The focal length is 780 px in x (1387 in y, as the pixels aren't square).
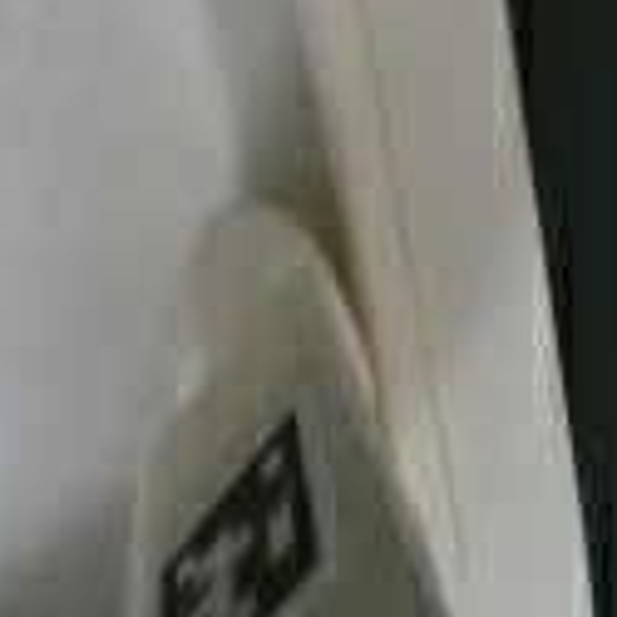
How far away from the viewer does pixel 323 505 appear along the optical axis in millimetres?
80

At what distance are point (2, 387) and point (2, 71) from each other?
34 mm

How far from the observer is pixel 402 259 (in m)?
0.124

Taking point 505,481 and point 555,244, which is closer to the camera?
point 505,481

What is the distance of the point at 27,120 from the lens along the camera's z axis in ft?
0.448

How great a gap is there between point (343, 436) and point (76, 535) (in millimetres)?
85

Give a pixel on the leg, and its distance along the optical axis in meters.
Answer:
(288, 570), 0.078 meters

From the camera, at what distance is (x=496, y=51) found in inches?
4.74

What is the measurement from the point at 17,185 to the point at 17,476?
0.032m

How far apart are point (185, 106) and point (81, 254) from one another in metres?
0.025

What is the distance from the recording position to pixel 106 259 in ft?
0.470

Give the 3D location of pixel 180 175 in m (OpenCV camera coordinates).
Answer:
(-0.024, -0.014, 0.143)

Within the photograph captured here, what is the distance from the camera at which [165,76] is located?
13.9 centimetres

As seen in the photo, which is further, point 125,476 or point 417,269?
point 125,476

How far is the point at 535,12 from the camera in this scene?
15.0 cm

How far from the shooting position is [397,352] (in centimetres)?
12.7

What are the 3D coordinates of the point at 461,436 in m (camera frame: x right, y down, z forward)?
(0.025, 0.012, 0.131)

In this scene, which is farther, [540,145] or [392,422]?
[540,145]
